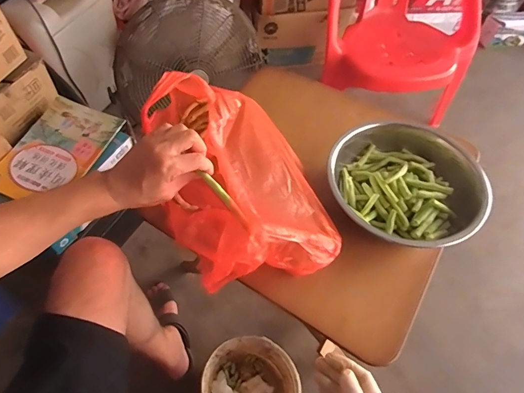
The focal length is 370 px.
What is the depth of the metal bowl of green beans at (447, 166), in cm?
60.1
